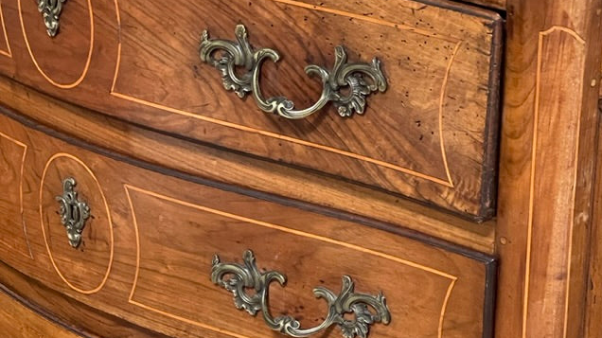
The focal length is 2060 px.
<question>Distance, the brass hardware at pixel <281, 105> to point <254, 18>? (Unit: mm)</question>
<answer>About 77mm, straight-line.</answer>
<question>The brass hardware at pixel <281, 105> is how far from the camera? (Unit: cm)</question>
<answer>The depth is 174.2cm.</answer>
